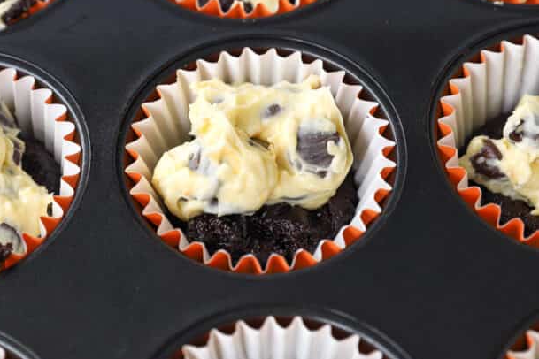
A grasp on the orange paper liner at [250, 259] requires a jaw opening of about 0.058 metres.
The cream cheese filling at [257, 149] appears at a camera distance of 0.327 metres.
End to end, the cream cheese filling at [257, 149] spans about 0.048 metres.
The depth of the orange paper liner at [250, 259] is 0.321 metres.
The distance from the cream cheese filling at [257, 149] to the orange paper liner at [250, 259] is 0.027 metres.
